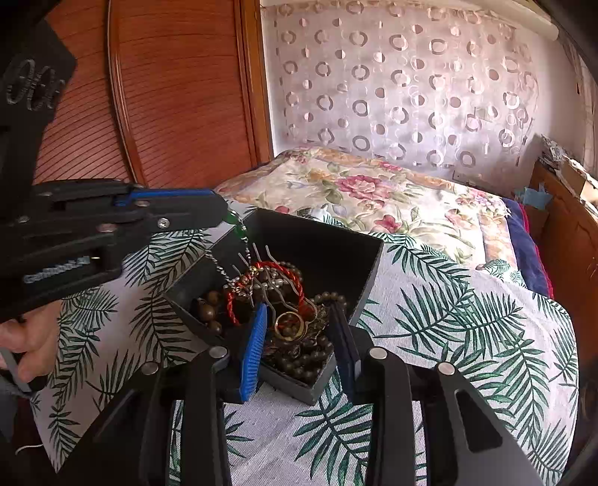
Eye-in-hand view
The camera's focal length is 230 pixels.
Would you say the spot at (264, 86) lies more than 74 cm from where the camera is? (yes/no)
Yes.
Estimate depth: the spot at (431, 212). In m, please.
0.808 m.
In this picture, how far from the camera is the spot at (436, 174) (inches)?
62.8 in.
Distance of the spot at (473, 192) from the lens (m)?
0.926 m.
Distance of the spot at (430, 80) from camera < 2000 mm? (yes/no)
Yes.
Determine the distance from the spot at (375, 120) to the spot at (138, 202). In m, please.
1.968 m.
